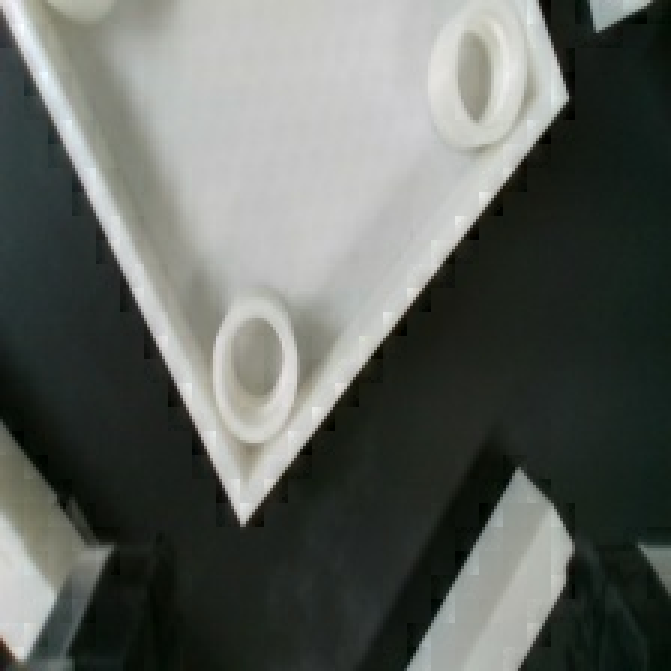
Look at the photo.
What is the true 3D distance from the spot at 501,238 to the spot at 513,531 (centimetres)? 7.6
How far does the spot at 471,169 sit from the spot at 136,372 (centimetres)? 15.3
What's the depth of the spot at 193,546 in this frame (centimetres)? 21.1
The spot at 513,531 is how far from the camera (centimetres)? 21.6
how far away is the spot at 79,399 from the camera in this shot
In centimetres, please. 19.9
